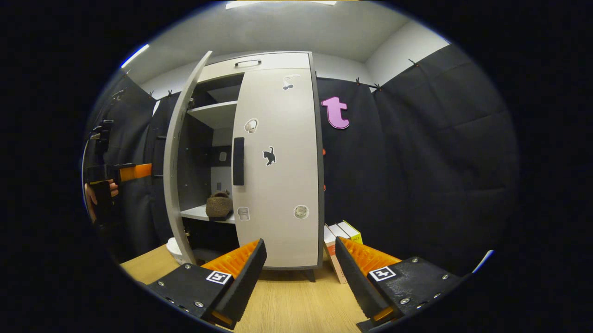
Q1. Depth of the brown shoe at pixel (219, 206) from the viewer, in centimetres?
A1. 39.2 cm

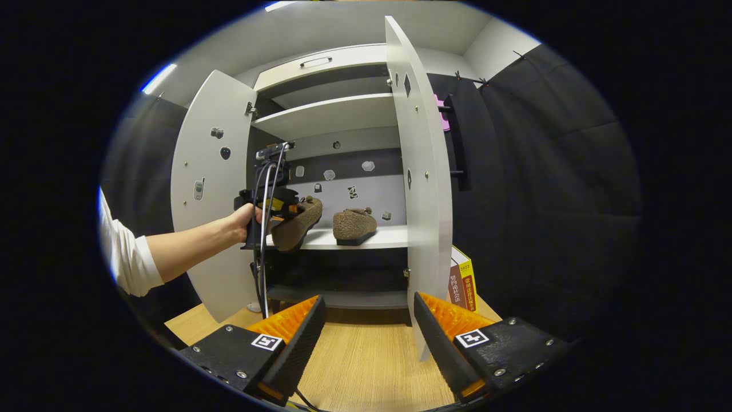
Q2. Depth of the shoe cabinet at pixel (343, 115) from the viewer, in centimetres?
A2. 53.1 cm

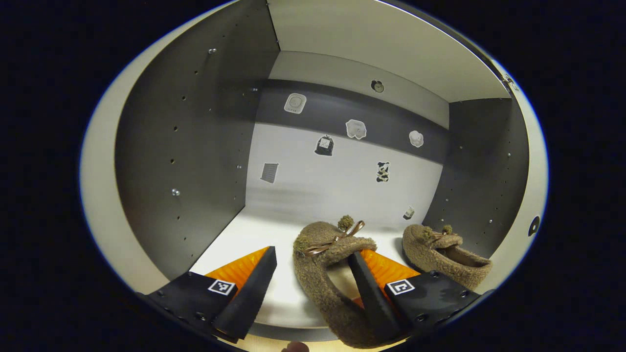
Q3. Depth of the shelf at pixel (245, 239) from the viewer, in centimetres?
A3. 23.8 cm

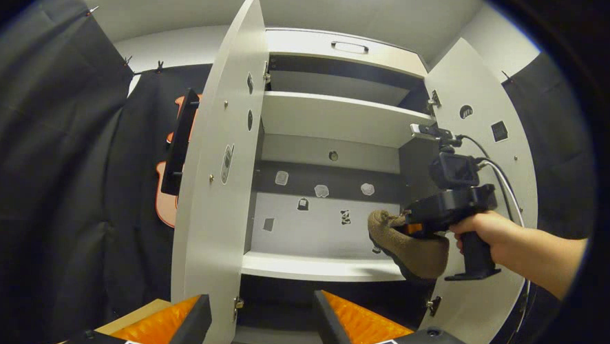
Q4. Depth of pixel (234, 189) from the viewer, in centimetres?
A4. 31.7 cm

